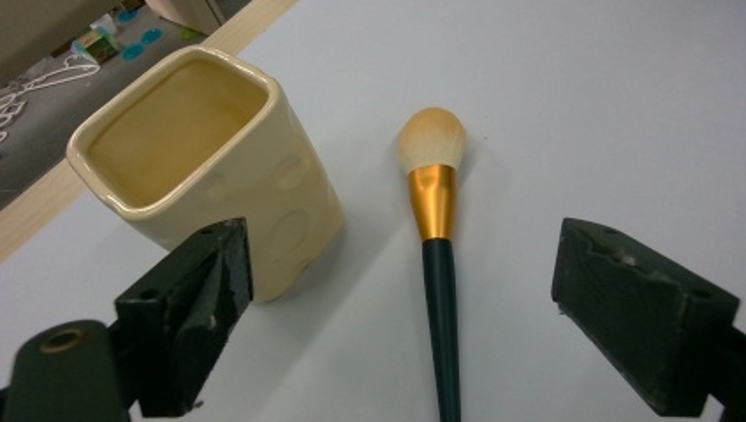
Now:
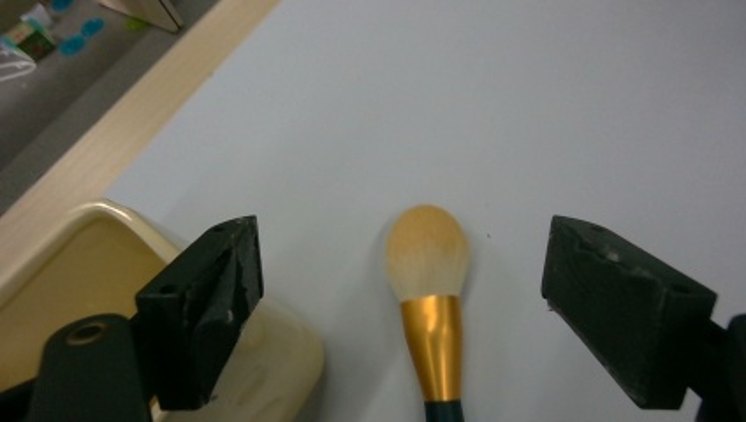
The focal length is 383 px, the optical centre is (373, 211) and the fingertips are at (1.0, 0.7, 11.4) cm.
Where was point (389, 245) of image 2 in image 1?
[402, 133]
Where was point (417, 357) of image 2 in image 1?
[418, 210]
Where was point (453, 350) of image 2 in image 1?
[447, 204]
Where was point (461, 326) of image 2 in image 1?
[457, 192]
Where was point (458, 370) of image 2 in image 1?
[451, 219]
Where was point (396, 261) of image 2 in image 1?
[406, 142]
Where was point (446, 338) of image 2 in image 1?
[442, 195]
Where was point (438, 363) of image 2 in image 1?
[435, 211]
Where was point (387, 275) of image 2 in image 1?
[399, 158]
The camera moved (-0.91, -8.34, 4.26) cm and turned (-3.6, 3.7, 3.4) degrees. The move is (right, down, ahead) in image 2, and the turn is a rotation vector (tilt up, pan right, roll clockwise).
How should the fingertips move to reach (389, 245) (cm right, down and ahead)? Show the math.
In image 1: (402, 133)
Lens distortion: small
Corrected for the turn = (402, 133) rotated by (3.6, -3.7, -3.4) degrees = (372, 107)
Disparity in y = 107 - 245 = -138 px
Pixels from centre = 107 - 211 = -104 px
Depth = (focal length * move down - pixels from centre * move ahead) / disparity = (383 * (-8.34) - (-104) * 4.26) / (-138) = (-3194.22 - (-443.04)) / (-138) = -2751.18 / (-138) = 19.9 cm
Right of the camera = (x - centre x) * depth / focal length = (389 - 373) * 19.9 / 383 = 0.8 cm
Down from the camera = (y - centre y) * depth / focal length = (245 - 211) * 19.9 / 383 = 1.8 cm
From the fingertips = (right, down, depth) - fingertips = (0.8, 1.8, 19.9) - (1.0, 0.7, 11.4) = (-0.2, 1.1, 8.5) cm
Is that point where the fingertips would close? no
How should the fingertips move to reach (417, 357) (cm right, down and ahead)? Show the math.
In image 1: (418, 210)
Lens distortion: small
Corrected for the turn = (418, 210) rotated by (3.6, -3.7, -3.4) degrees = (392, 184)
Disparity in y = 184 - 357 = -173 px
Pixels from centre = 184 - 211 = -27 px
Depth = (focal length * move down - pixels from centre * move ahead) / disparity = (383 * (-8.34) - (-27) * 4.26) / (-173) = (-3194.22 - (-115.02)) / (-173) = -3079.2 / (-173) = 17.8 cm
Right of the camera = (x - centre x) * depth / focal length = (417 - 373) * 17.8 / 383 = 2.0 cm
Down from the camera = (y - centre y) * depth / focal length = (357 - 211) * 17.8 / 383 = 6.8 cm
From the fingertips = (right, down, depth) - fingertips = (2.0, 6.8, 17.8) - (1.0, 0.7, 11.4) = (1.0, 6.1, 6.4) cm
Is that point where the fingertips would close? no
